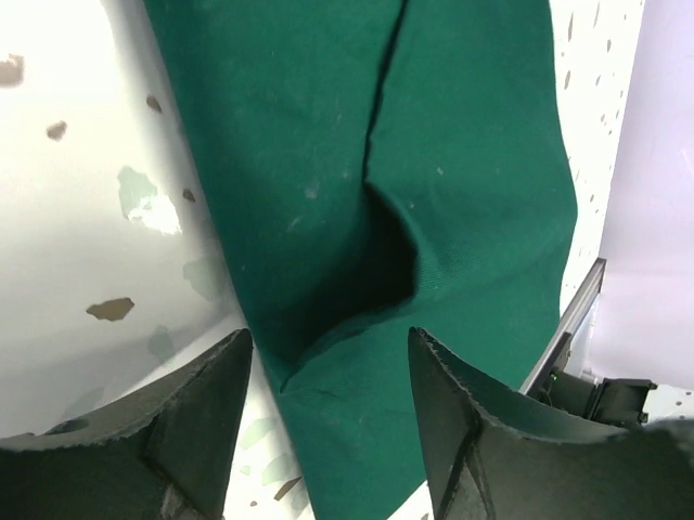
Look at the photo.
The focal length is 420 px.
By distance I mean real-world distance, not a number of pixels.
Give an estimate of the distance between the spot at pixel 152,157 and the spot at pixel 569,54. 38.5 cm.
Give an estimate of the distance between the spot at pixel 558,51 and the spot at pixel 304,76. 31.4 cm.
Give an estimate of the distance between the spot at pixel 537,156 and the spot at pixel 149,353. 24.0 cm.
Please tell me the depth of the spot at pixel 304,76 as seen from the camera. 13.2 cm.
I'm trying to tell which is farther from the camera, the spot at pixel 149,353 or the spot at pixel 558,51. The spot at pixel 558,51.
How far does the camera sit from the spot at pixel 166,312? 14.1 cm.
